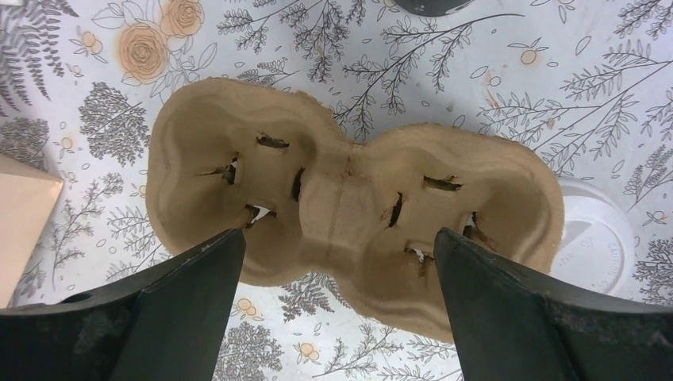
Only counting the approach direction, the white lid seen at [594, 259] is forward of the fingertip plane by 2 centimetres.
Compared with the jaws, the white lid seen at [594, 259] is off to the right.
